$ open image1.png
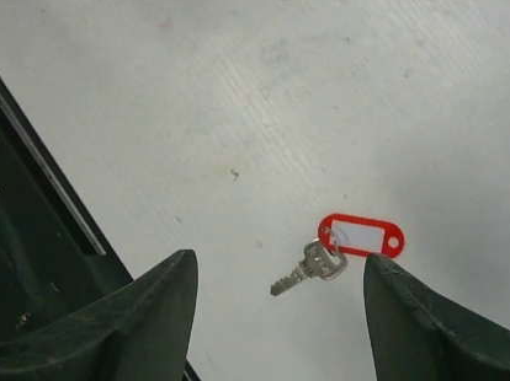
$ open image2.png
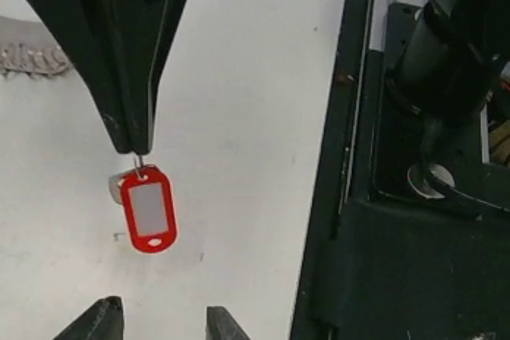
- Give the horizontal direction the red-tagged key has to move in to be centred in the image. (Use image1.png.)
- Left.
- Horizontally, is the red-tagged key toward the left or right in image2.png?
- Left.
